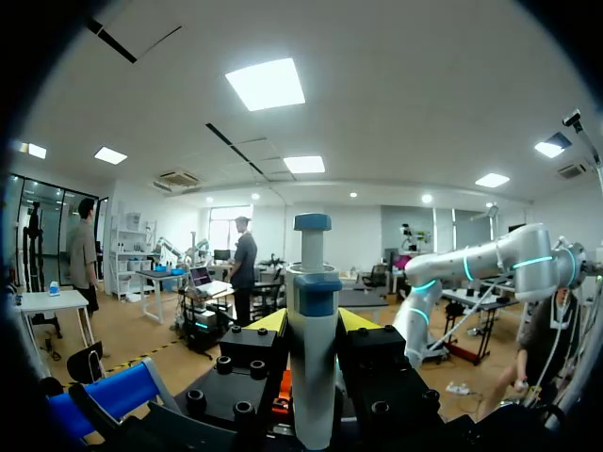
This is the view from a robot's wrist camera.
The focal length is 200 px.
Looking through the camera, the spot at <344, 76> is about 129 centimetres away.
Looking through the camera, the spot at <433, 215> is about 508 centimetres away.
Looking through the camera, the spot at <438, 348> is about 173 centimetres away.
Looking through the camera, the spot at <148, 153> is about 218 centimetres away.
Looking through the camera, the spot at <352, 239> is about 523 centimetres away.
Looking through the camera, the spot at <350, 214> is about 531 centimetres away.
